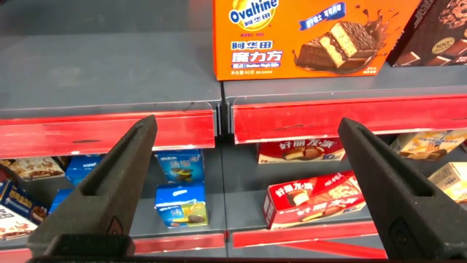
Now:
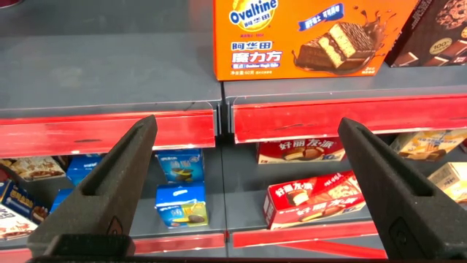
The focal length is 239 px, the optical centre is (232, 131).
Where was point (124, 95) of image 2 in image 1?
[123, 95]
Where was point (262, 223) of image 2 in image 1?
[262, 223]
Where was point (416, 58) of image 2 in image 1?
[418, 58]
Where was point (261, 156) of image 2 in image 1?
[261, 156]
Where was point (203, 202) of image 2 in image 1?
[203, 202]
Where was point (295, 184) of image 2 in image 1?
[295, 184]
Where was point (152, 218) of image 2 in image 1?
[152, 218]
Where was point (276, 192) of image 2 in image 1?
[277, 192]
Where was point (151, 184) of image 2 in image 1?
[151, 184]
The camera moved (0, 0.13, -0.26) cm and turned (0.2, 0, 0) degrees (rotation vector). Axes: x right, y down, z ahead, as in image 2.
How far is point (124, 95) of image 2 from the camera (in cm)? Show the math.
Same point in image 1: (123, 95)
Lens distortion: small
With the camera's turn undone = (123, 95) rotated by (-0.2, 0, 0) degrees = (123, 96)
Disparity in x = 123 - 124 = -1 px, too small to triangulate
Depth ≈ 24.3 cm
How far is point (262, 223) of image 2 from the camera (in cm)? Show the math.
Same point in image 1: (262, 223)
Lens distortion: small
With the camera's turn undone = (262, 223) rotated by (-0.2, 0, 0) degrees = (262, 224)
Disparity in y = 224 - 223 = 1 px, too small to triangulate
Depth ≈ 57.5 cm
